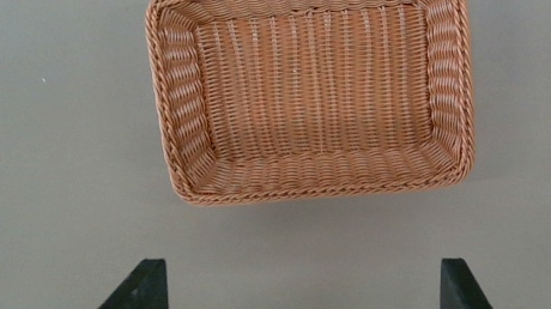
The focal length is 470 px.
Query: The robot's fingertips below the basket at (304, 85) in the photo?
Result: Yes.
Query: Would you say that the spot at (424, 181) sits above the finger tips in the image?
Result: Yes.
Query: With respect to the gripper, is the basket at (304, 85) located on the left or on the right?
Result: Confirmed: left.
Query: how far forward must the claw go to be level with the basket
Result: About 39.7 centimeters.
